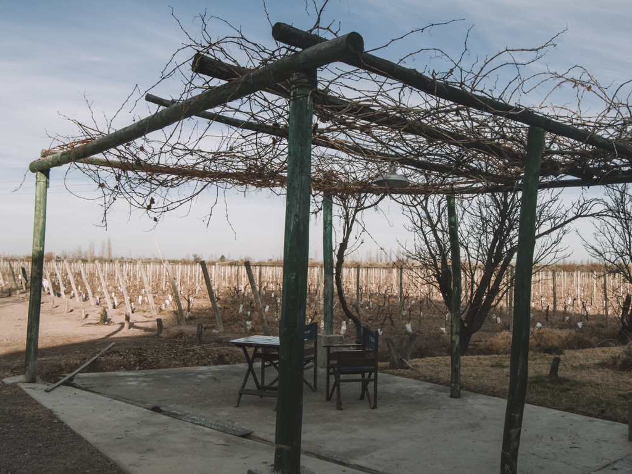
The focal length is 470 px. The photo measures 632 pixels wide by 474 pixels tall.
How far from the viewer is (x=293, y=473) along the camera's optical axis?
232cm

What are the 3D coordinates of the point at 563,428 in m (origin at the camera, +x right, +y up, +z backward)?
(2.19, -1.69, -4.13)

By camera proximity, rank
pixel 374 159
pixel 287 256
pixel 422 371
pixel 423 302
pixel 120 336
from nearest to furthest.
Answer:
pixel 287 256 < pixel 374 159 < pixel 422 371 < pixel 120 336 < pixel 423 302

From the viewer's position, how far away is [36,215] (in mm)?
5570

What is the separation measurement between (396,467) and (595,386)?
4.18 meters

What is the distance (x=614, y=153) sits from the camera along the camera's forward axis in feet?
11.9

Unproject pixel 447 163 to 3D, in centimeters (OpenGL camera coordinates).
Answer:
(122, 69, -436)

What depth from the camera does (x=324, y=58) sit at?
228 centimetres

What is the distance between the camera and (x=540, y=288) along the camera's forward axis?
21.7 m

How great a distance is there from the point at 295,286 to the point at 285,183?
3.37 metres

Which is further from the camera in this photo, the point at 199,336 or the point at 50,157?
the point at 199,336

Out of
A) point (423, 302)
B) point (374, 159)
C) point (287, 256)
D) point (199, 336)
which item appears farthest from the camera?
point (423, 302)

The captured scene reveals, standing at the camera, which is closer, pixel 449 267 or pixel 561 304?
pixel 449 267

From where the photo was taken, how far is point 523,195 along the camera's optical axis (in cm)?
304

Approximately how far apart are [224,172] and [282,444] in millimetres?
3268

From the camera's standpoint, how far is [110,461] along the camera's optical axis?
126 inches

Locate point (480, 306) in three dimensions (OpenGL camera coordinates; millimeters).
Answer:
(2545, -1072, -7248)

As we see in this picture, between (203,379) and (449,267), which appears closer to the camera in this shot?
(203,379)

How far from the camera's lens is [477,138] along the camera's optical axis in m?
3.44

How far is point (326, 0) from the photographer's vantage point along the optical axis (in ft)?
7.69

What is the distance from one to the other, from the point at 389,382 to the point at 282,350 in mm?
3981

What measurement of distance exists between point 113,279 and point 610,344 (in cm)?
2699

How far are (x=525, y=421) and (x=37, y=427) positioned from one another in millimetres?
4248
